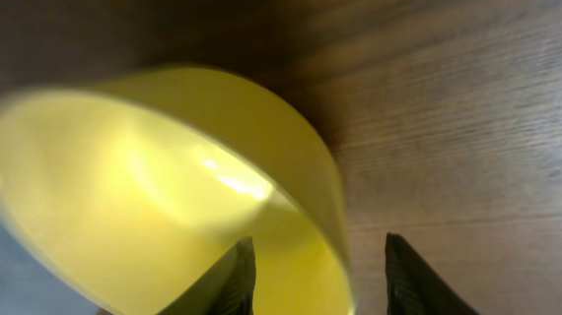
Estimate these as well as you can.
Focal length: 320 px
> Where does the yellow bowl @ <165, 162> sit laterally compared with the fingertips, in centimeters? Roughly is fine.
Close to 6 cm left.
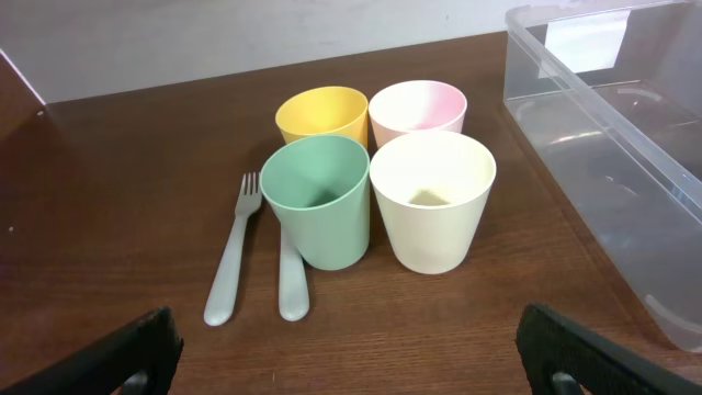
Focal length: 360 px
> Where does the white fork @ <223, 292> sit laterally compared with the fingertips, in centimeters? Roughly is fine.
Close to 10 cm left.
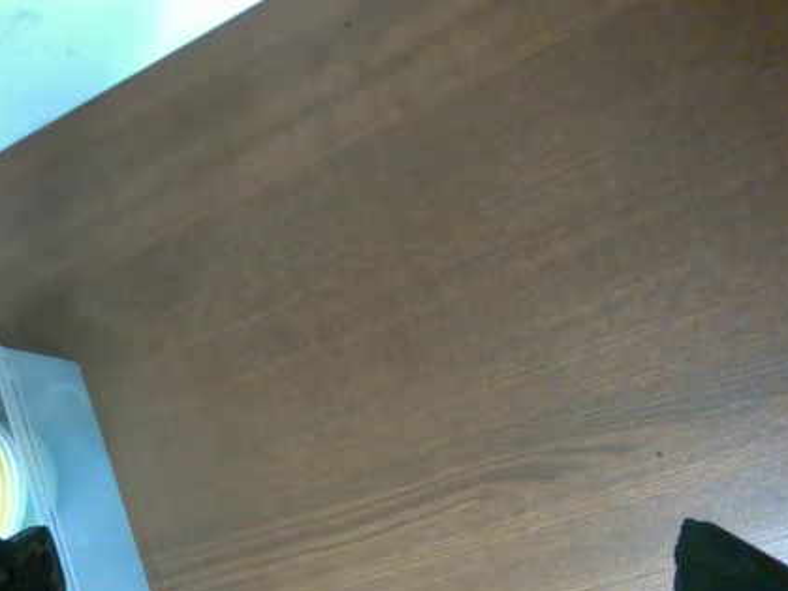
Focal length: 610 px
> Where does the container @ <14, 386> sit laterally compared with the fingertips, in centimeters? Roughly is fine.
Close to 23 cm left.
